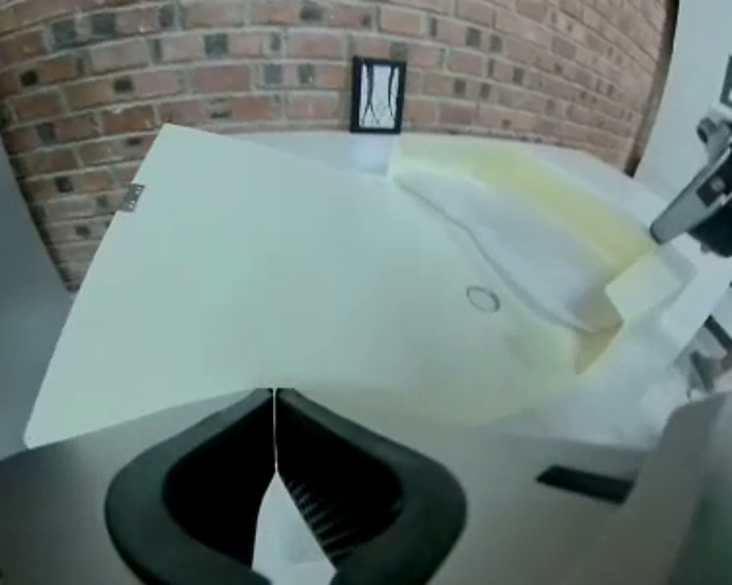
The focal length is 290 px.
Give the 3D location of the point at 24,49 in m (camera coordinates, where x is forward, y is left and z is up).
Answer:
(0.169, 0.549, 0.412)

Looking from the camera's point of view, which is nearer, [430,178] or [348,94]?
[430,178]

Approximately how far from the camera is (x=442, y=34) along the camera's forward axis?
20.01 inches

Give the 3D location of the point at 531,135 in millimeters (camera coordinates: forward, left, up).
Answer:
(808, -521, 437)

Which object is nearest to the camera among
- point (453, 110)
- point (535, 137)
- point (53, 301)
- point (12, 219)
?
point (12, 219)

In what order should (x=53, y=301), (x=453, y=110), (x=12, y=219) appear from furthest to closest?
1. (x=453, y=110)
2. (x=53, y=301)
3. (x=12, y=219)

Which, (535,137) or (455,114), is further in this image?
(535,137)

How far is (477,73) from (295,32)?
0.44m

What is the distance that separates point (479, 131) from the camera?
2.364 feet

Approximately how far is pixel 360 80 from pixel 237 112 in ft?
0.82

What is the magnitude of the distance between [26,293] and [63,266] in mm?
211

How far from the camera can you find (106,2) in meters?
0.21

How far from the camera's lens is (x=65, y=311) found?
456 millimetres

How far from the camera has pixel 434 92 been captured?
59.7 cm

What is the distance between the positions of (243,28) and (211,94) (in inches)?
5.30

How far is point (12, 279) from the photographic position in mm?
278

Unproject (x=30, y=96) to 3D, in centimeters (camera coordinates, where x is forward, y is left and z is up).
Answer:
(22.6, 57.7, 34.6)

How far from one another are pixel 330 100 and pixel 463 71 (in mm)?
334

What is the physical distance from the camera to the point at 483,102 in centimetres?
66.5

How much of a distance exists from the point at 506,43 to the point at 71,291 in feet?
4.25

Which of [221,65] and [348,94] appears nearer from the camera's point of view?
[221,65]

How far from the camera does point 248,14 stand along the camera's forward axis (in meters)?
0.34

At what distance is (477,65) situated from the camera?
0.59 metres
